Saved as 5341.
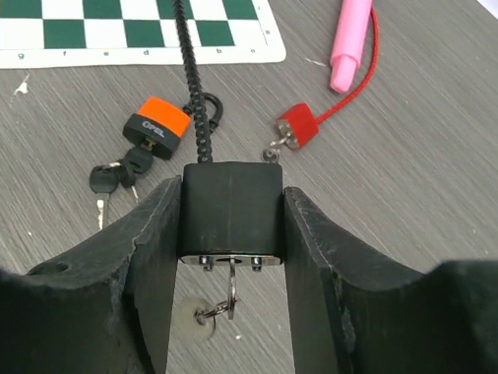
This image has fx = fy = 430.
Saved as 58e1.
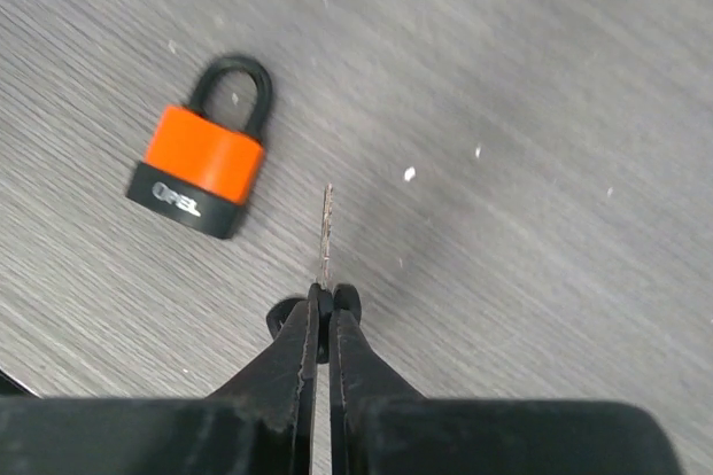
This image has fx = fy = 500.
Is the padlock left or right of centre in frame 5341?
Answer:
left
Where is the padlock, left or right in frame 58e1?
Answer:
left
